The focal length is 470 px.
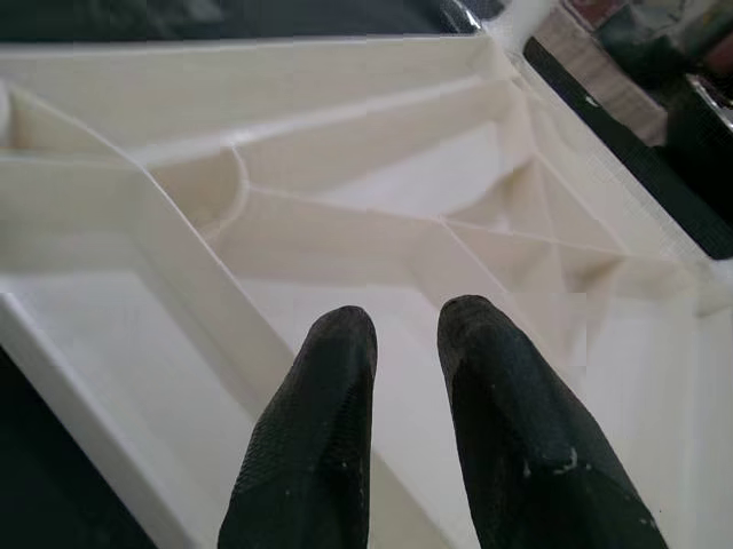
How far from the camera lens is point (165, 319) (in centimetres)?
12.5

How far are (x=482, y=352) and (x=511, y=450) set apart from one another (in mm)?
17

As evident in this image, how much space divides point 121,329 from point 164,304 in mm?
13

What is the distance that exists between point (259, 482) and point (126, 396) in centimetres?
6.6

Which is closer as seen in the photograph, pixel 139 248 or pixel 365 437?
pixel 365 437

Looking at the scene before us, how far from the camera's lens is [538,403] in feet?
0.20

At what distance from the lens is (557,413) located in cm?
6.1

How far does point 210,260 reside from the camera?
0.425ft

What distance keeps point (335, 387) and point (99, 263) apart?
0.09 m

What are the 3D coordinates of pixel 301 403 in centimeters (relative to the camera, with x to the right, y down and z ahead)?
(-0.9, 1.9, 6.6)

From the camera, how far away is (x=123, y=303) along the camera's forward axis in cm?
12.3

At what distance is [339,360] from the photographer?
0.241 feet

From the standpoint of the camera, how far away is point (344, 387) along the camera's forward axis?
0.07 m

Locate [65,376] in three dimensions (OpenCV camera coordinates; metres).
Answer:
(-0.067, 0.024, 0.104)

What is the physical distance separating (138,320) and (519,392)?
10.0 centimetres

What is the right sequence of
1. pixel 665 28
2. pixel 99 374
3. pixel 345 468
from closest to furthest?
pixel 345 468 → pixel 99 374 → pixel 665 28

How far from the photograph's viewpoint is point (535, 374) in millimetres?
66

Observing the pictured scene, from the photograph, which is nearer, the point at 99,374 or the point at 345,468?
the point at 345,468

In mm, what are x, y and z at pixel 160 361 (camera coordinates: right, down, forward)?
(-52, 24, 118)

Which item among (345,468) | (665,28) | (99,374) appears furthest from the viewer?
(665,28)

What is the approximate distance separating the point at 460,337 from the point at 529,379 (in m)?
0.02

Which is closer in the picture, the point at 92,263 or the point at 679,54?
the point at 92,263

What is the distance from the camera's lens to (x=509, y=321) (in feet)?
0.27
